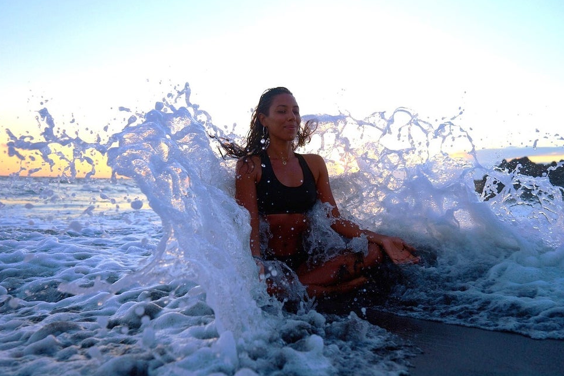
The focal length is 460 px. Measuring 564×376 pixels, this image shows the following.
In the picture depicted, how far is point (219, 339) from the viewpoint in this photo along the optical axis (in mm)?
2195

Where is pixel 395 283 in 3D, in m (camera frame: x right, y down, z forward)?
(0.93, 0.79, 3.73)

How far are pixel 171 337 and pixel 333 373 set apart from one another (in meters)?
0.92

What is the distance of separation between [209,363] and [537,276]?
2757 mm

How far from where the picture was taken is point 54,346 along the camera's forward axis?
7.84 ft

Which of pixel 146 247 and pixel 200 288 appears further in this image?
pixel 146 247

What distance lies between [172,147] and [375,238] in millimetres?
1767

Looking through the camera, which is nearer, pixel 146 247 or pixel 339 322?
pixel 339 322

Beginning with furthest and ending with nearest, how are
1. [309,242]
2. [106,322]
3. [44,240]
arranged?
[44,240]
[309,242]
[106,322]

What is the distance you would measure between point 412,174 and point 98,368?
3.92 meters

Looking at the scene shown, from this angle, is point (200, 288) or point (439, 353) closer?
point (439, 353)

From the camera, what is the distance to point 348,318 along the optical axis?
2.88 metres

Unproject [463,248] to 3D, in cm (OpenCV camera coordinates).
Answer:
(181, 60, 456)

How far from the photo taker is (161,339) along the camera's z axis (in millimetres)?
2423

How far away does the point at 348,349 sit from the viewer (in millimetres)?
2348

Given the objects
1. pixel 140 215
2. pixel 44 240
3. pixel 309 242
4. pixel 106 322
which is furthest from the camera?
pixel 140 215

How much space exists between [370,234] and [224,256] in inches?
57.3

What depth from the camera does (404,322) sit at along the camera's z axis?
9.42 ft

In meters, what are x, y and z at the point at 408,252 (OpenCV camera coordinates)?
(1.05, 0.53, 3.77)

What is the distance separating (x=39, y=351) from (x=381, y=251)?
8.21ft

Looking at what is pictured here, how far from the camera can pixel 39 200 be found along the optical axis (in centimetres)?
1119

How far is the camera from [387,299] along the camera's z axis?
3.42 m

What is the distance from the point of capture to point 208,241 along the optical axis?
112 inches
